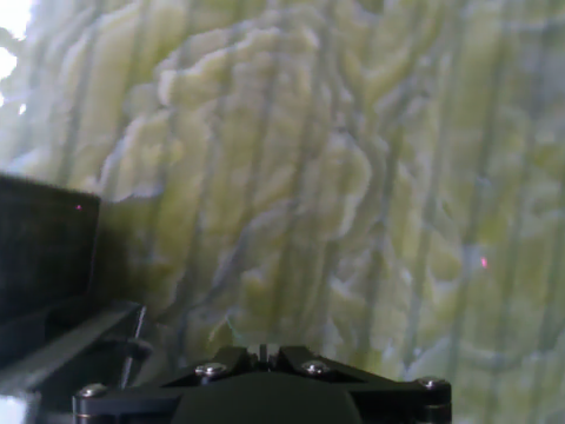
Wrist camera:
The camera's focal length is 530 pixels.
The camera sees point x=88, y=335 at a depth of 12.5 inches.
From the viewpoint of this photo, point x=451, y=34 is 19.0 inches away.
Between point x=502, y=226 and point x=532, y=238, the distance is 1.2 inches.
The range from the camera to point x=221, y=112 is 18.4 inches.
distance from point x=221, y=112 to point x=88, y=335 is roughly 9.0 inches
